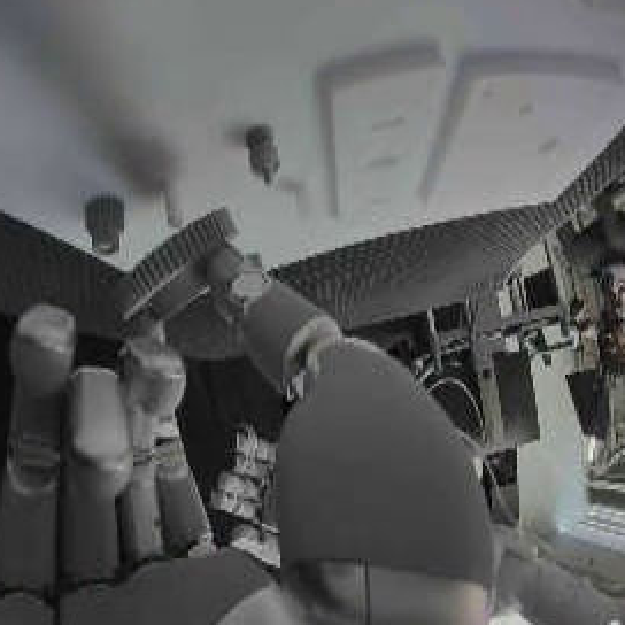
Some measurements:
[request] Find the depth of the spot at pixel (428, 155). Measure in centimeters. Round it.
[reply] 18 centimeters.
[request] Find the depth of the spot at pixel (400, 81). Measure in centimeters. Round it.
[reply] 12 centimeters.
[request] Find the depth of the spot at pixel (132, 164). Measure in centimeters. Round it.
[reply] 13 centimeters.
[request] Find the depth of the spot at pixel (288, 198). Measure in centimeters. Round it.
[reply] 20 centimeters.
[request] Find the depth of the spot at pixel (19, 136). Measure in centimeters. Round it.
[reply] 8 centimeters.
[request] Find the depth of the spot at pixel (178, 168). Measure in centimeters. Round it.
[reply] 14 centimeters.
